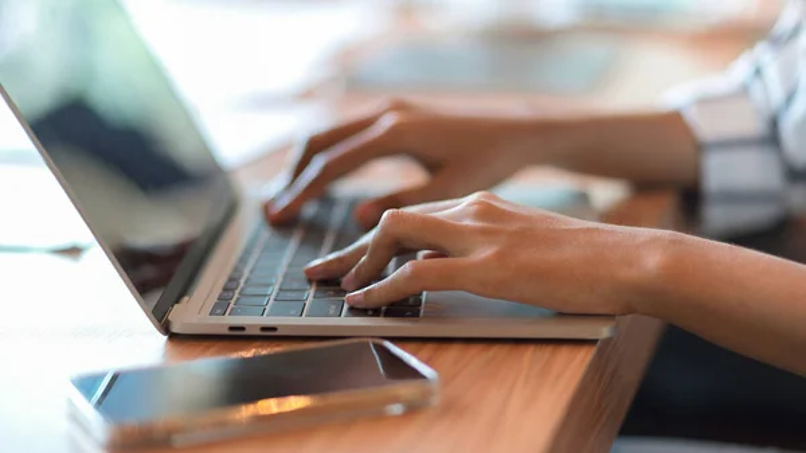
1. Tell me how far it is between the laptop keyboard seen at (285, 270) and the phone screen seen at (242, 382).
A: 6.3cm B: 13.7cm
B
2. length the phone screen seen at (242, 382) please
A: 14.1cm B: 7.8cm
A
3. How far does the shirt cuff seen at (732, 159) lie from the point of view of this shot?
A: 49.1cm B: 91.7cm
B
